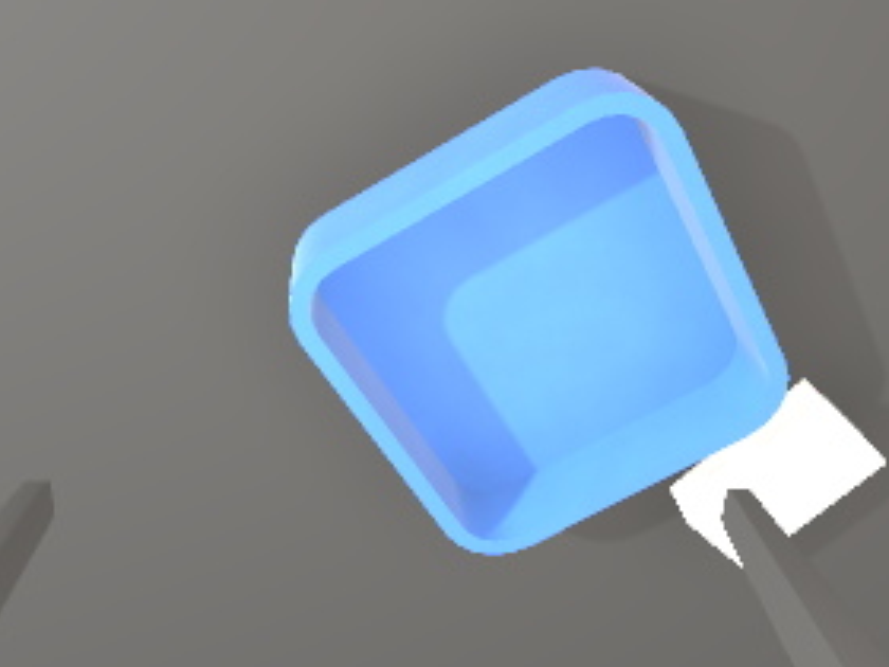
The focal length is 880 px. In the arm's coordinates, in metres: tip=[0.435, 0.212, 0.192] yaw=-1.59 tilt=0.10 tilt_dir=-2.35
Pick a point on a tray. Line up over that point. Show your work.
Tray: pixel (541, 316)
Spot straight below the gripper: (361, 183)
Offset right in the image ≈ 0.062 m
Offset up in the image ≈ -0.048 m
Image right, in the arm's axes = (cos(yaw), sin(yaw)) = (cos(-1.59), sin(-1.59)) = (-0.019, -1.000)
Image up, in the arm's axes = (-sin(yaw), cos(yaw)) = (1.000, -0.019)
Move = offset right × image right + offset up × image up = 0.062 × (-0.019, -1.000) + (-0.048) × (1.000, -0.019) = (-0.049, -0.061) m
New position = tip + move = (0.435, 0.212) + (-0.049, -0.061) = (0.386, 0.151) m
Length of the move = √((-0.049)² + (-0.061)²) = 0.078 m
Lined up before the move (within 0.02 m)? 0.078 ≥ 0.02, so no
